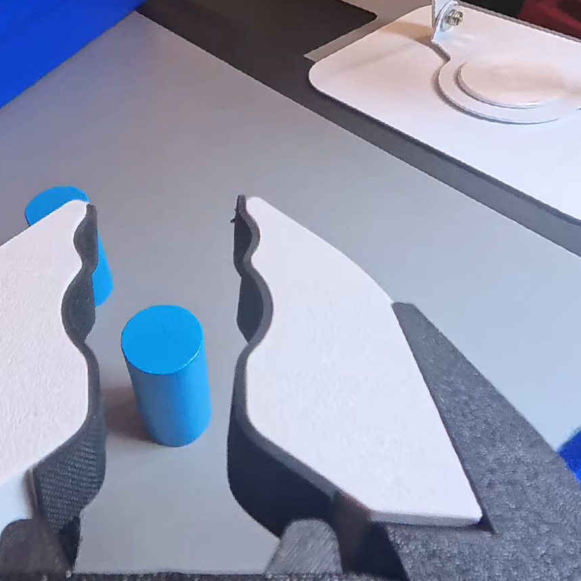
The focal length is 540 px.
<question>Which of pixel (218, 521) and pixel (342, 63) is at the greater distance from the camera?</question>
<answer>Pixel (342, 63).</answer>
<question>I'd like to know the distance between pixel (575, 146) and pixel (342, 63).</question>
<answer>~0.159 m.</answer>
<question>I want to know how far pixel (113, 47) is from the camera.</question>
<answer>~0.430 m.</answer>
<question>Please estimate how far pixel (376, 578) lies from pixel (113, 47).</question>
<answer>~0.464 m.</answer>
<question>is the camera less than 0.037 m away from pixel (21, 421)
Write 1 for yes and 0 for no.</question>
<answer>0</answer>
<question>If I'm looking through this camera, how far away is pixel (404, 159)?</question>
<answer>~0.350 m.</answer>
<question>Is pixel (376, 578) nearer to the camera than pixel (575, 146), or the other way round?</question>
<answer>Pixel (376, 578).</answer>
